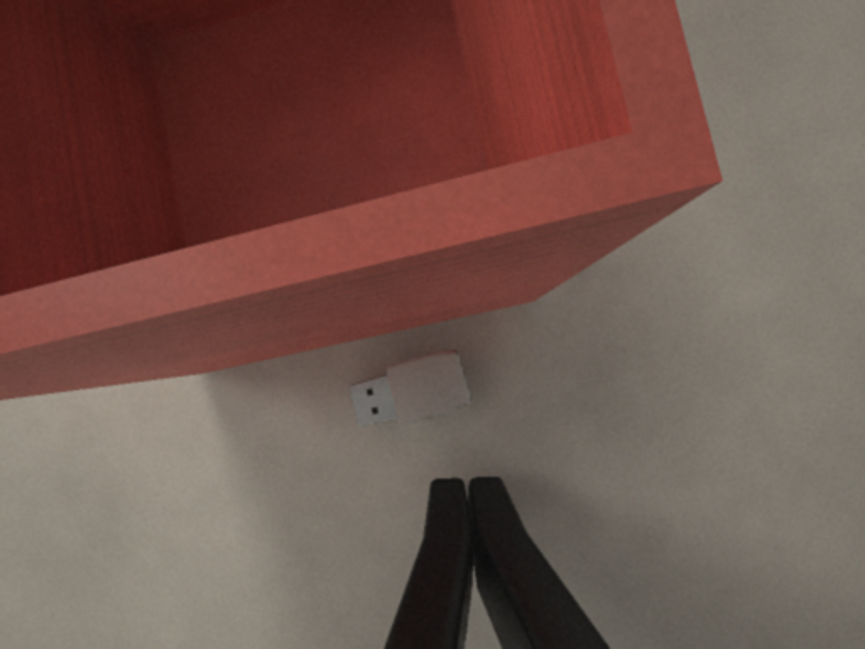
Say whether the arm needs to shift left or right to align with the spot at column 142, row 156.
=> Left, that's it.
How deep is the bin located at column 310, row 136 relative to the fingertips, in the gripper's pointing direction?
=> 4.5cm from the fingertips.
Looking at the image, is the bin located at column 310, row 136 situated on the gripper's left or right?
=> Left for the bin located at column 310, row 136.
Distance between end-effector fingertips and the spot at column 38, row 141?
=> 12.9cm from the fingertips.
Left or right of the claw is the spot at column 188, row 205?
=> Pretty sure it's left.
